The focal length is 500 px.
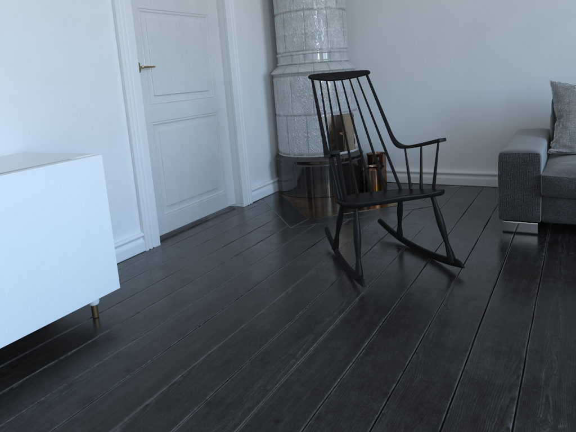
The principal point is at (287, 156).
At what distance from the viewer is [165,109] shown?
3.30m

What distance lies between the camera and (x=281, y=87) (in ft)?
13.4

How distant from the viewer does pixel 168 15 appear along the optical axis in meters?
3.32

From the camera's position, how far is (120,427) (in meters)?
1.49

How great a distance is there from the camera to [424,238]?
291 centimetres

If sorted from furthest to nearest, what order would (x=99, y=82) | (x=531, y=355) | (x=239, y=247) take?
(x=239, y=247), (x=99, y=82), (x=531, y=355)

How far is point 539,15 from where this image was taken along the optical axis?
11.9 ft

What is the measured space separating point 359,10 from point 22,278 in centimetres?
340

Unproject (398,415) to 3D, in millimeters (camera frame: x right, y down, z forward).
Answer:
(323, 756, 1446)

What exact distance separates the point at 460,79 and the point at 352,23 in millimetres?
1054

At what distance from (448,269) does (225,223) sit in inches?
65.3

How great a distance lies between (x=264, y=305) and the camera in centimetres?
222

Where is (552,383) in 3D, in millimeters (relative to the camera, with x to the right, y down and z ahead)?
(819, 704, 1536)

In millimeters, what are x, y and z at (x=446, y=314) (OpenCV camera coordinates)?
(643, 639, 2012)

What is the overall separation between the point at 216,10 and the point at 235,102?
27.8 inches

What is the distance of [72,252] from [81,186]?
0.89ft

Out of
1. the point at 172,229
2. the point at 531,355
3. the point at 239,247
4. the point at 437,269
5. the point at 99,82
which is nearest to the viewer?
the point at 531,355

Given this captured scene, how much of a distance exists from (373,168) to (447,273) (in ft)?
6.23

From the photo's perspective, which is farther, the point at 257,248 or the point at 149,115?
the point at 149,115

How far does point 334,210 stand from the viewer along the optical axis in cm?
366

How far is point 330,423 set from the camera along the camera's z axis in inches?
56.5

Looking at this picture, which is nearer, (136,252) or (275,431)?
(275,431)
